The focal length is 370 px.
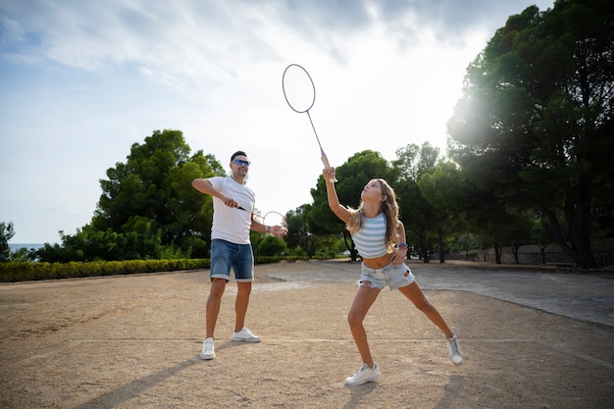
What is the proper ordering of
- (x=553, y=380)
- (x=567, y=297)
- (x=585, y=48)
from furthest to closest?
(x=585, y=48) > (x=567, y=297) > (x=553, y=380)

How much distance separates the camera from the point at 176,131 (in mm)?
36500

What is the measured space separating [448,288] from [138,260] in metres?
17.1

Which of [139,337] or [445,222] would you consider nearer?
[139,337]

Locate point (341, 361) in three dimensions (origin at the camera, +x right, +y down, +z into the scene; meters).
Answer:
(0.38, 1.70, 4.05)

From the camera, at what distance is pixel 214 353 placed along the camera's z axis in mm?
4188

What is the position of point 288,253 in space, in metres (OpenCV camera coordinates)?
(-3.38, 9.14, 69.88)

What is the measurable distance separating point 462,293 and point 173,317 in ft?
23.7

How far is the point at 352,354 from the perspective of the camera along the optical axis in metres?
4.31

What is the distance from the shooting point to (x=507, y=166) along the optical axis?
20.5m

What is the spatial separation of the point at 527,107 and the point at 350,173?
75.2ft

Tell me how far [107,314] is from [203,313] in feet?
6.31

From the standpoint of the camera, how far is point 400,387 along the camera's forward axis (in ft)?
10.6

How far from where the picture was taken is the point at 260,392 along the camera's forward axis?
3.14 metres

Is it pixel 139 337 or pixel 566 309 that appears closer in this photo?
pixel 139 337

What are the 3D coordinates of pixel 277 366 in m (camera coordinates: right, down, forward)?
(-0.31, 1.67, 3.87)

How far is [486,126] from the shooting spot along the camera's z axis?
813 inches

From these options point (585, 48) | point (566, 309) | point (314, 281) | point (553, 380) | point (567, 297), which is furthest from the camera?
point (585, 48)

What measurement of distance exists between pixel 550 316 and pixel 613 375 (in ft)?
10.8

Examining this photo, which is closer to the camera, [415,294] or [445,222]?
[415,294]

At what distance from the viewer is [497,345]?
457 cm

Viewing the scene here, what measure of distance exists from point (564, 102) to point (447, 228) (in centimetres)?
1840

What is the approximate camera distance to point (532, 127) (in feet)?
64.5
